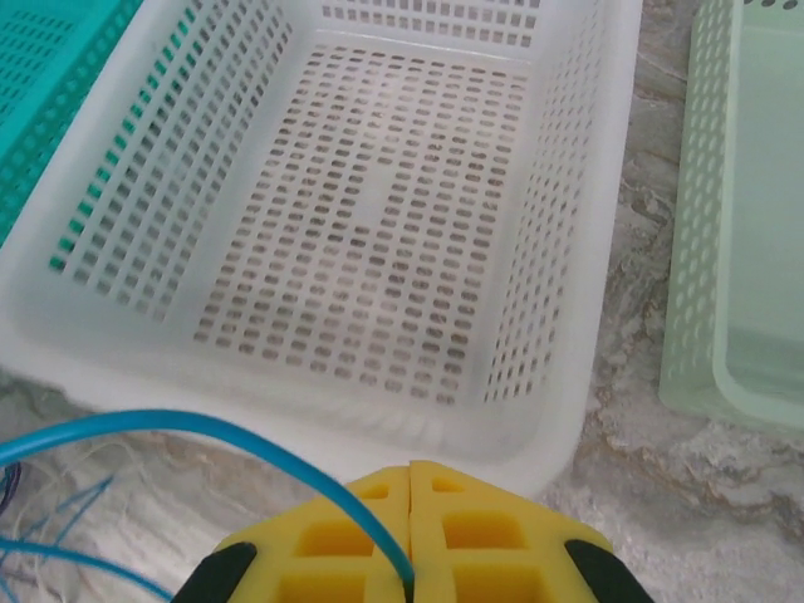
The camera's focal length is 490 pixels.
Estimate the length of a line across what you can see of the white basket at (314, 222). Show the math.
Physical size: about 26.3 cm
Edge pixels: (36, 189), (607, 252)
Size in pixels = sqrt((607 - 36)^2 + (252 - 189)^2) = 574 px
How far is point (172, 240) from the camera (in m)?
0.299
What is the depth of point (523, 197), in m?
0.320
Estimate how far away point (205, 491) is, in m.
0.282
